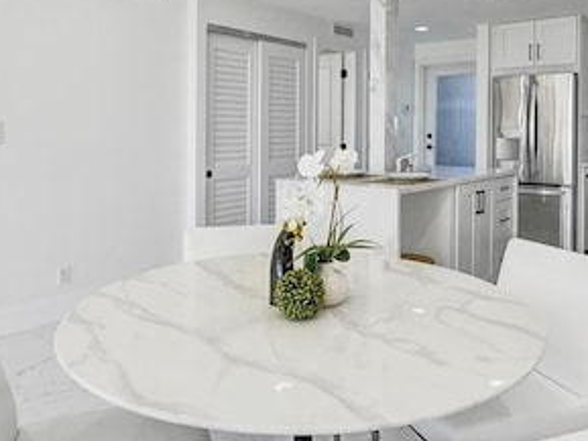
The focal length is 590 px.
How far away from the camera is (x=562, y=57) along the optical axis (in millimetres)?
5037

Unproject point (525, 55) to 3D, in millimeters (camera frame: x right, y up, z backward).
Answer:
(2152, 1532, -5246)

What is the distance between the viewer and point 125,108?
390 centimetres

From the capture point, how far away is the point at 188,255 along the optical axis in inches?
97.6

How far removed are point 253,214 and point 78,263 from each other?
1.51m

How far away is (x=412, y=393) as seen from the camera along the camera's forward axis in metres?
1.11

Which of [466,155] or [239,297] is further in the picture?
[466,155]

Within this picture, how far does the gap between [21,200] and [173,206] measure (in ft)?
3.54

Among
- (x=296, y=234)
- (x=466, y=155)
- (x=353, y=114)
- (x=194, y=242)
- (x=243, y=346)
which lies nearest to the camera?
(x=243, y=346)

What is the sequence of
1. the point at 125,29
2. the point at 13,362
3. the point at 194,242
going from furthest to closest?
the point at 125,29 > the point at 13,362 > the point at 194,242

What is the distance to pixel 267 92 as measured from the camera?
4.81 metres

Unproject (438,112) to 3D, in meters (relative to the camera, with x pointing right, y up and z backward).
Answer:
(1.80, 1.35, -7.16)

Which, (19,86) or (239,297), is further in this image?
(19,86)

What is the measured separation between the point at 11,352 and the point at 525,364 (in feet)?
9.31

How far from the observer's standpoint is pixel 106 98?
379cm

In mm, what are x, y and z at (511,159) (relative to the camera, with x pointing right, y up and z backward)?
(2034, 583, -5412)

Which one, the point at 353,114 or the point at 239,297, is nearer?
the point at 239,297

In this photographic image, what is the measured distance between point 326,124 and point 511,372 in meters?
4.49

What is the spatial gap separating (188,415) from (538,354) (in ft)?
2.38

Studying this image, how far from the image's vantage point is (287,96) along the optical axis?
503 centimetres

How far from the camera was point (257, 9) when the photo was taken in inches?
182

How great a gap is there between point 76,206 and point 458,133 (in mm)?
4838

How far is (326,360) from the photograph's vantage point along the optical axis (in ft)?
4.13
